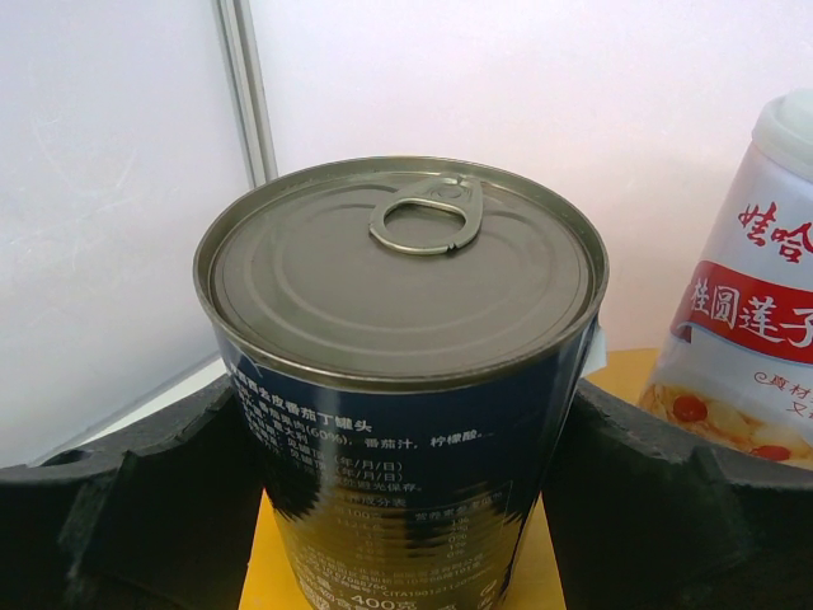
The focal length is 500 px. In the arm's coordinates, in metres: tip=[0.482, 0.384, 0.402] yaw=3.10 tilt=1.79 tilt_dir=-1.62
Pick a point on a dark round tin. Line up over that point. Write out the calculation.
Dark round tin: pixel (400, 381)
Going straight down, the gripper lands at: (404, 360)
Offset right in the picture: about 0.000 m
Offset up in the picture: about -0.061 m
Picture right, in the arm's axes = (cos(yaw), sin(yaw)) = (cos(3.10), sin(3.10)) = (-0.999, 0.042)
Picture up, in the arm's axes = (-sin(yaw), cos(yaw)) = (-0.042, -0.999)
Move = offset right * picture right + offset up * picture up = 0.000 * (-0.999, 0.042) + (-0.061) * (-0.042, -0.999) = (0.003, 0.061) m
New position = tip + move = (0.482, 0.384) + (0.003, 0.061) = (0.485, 0.445) m
Length of the move = sqrt(0.003^2 + 0.061^2) = 0.061 m
Already lined up (within 0.02 m)? 0.061 >= 0.02, so no
